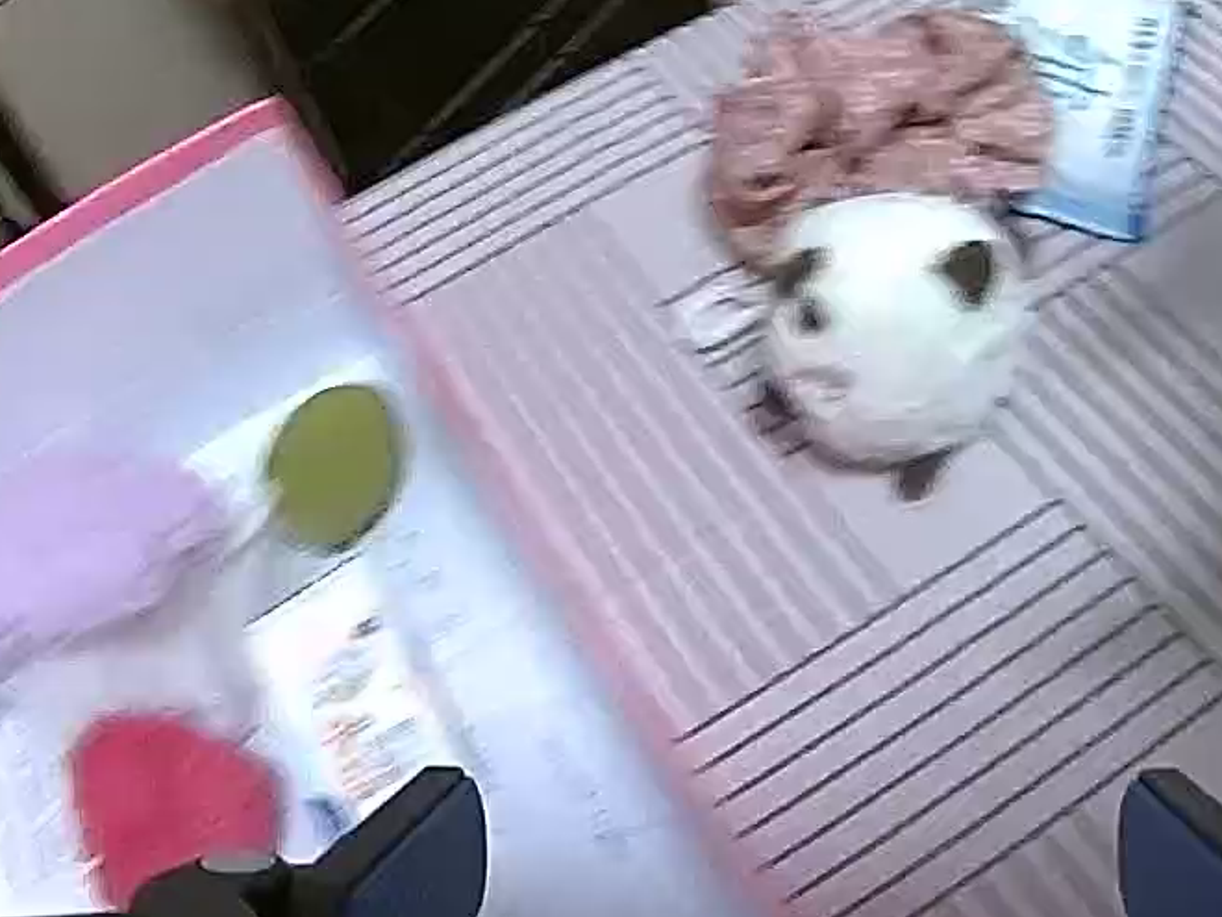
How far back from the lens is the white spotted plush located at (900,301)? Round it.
The depth is 14in.
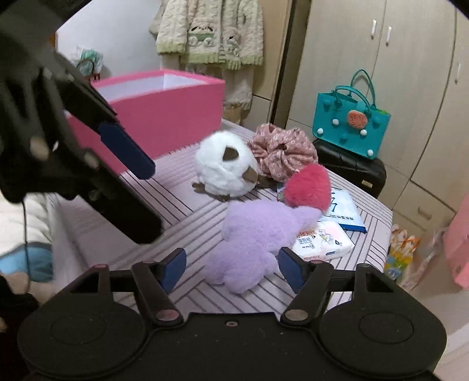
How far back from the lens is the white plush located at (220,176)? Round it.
The depth is 9in.
